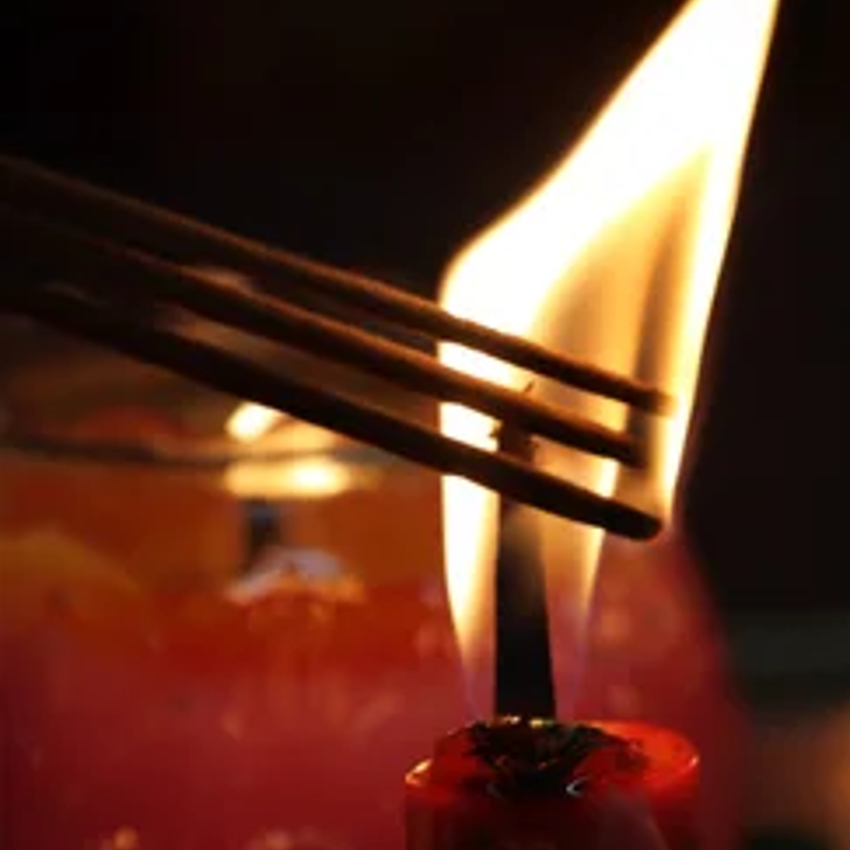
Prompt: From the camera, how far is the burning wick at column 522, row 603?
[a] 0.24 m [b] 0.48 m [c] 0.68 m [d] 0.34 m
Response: b

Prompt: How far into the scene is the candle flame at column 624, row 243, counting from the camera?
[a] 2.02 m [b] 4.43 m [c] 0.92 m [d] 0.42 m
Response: d

